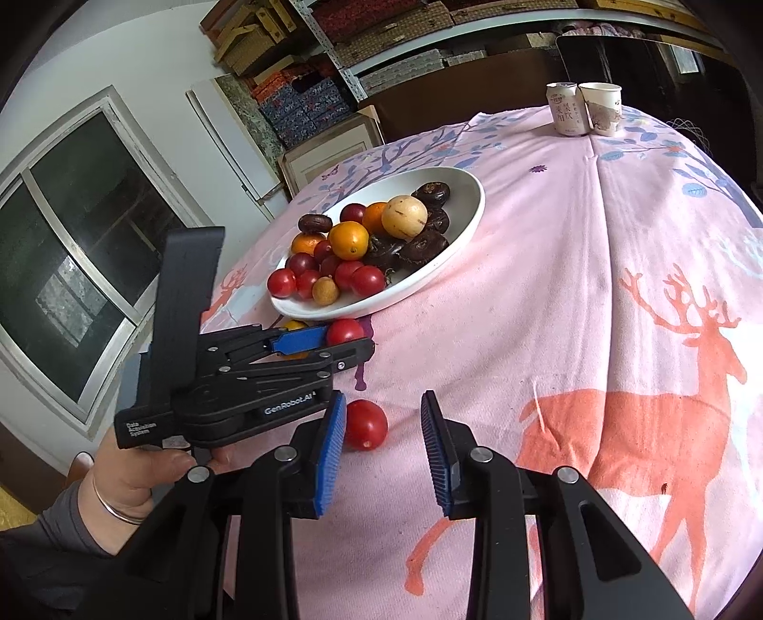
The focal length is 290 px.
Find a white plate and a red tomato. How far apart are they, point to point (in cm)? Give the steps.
White plate: pixel (457, 248), depth ≈ 21.3 cm
Red tomato: pixel (344, 331), depth ≈ 22.6 cm
Difference across the image ≈ 10.7 cm
Depth difference = 22.6 − 21.3 = 1.3 cm
Total distance = √(difference across the image² + depth difference²) = √(10.7² + 1.3²) = 10.8 cm
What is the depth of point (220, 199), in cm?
125.0
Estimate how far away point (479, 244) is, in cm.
25.4
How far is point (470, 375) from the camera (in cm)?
17.8
